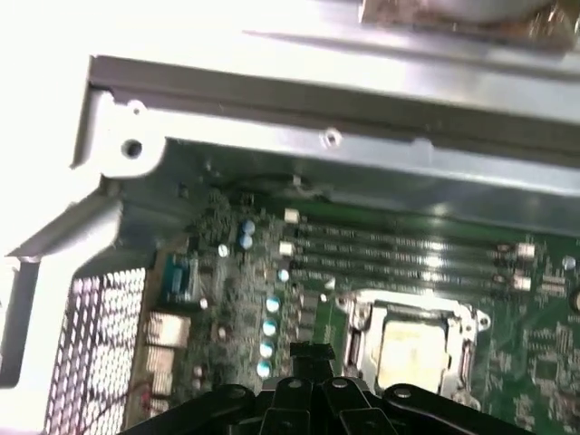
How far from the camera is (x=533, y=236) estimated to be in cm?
24.0

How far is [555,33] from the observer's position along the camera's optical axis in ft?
0.864

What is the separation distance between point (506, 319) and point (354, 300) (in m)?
0.103

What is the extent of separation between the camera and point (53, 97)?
8.9 centimetres

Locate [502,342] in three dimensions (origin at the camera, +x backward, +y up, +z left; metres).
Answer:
(-0.236, -0.080, -0.142)

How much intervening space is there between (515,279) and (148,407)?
24.1 cm

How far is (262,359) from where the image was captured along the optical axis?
0.770ft

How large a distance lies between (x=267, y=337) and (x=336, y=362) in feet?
0.157

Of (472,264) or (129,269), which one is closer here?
(129,269)

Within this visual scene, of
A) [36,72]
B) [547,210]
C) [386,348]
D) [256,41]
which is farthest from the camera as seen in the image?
[256,41]

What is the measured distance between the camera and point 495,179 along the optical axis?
0.297 ft

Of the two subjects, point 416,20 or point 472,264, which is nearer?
point 472,264

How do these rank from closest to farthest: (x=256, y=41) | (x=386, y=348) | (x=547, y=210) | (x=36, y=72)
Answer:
1. (x=36, y=72)
2. (x=547, y=210)
3. (x=386, y=348)
4. (x=256, y=41)

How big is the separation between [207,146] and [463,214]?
0.184m

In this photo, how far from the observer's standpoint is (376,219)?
24.0cm

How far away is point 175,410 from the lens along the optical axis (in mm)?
96

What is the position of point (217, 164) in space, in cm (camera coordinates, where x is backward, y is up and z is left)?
(-17.2, 2.8, 3.5)

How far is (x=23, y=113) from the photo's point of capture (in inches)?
3.50

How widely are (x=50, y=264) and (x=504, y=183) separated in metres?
0.126

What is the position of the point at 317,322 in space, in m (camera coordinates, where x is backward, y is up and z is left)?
(-0.237, -0.066, -0.018)

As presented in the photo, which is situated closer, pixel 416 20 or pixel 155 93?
pixel 155 93

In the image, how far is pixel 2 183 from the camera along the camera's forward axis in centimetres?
9.0

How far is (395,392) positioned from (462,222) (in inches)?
6.36
